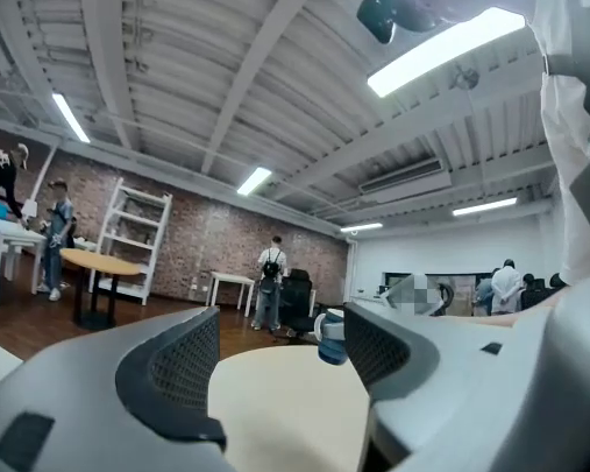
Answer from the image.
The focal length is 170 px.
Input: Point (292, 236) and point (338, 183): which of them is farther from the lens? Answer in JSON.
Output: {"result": "point (292, 236)"}
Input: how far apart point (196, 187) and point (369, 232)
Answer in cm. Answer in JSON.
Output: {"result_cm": 536}
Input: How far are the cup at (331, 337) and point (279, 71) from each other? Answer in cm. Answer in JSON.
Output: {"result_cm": 219}
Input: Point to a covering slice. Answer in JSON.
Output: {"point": null}
